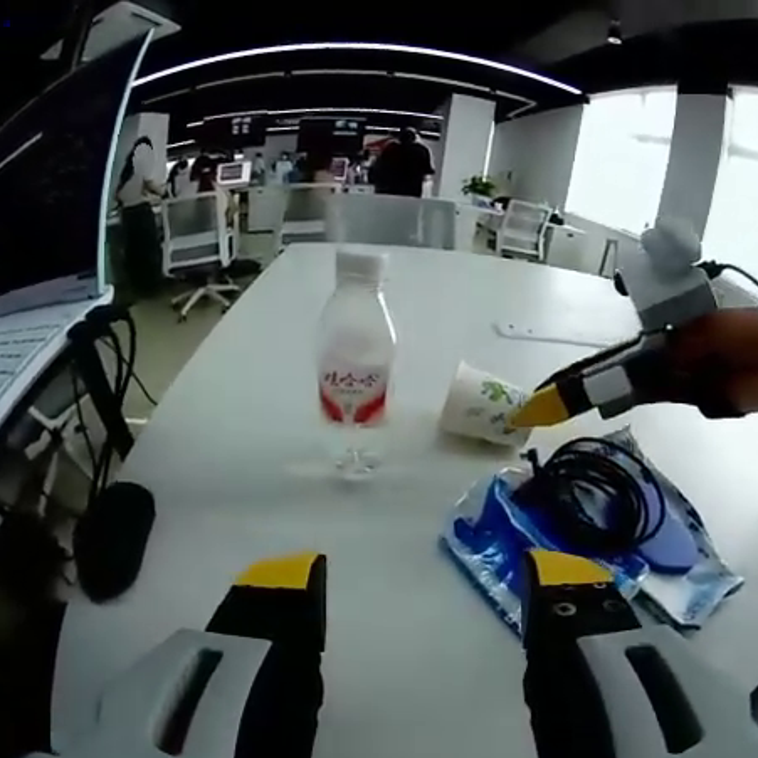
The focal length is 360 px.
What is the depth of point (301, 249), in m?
0.890
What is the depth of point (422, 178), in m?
2.334
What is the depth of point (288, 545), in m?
0.220
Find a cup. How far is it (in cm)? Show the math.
Position in the image: (478, 407)
Opposite edges: (480, 439), (500, 378)
Size in the image = √((500 − 480)² + (439 − 378)²) = 64 px
Real size ≈ 5.7 cm
Distance = focal length × real size ÷ size in the image = 360 × 5.7 ÷ 64 = 32.1 cm
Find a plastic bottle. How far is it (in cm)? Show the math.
Position in the image: (355, 357)
Opposite edges: (317, 362), (391, 366)
Size in the image = √((391 − 317)² + (366 − 362)²) = 74 px
Real size ≈ 4.7 cm
Distance = focal length × real size ÷ size in the image = 360 × 4.7 ÷ 74 = 22.9 cm
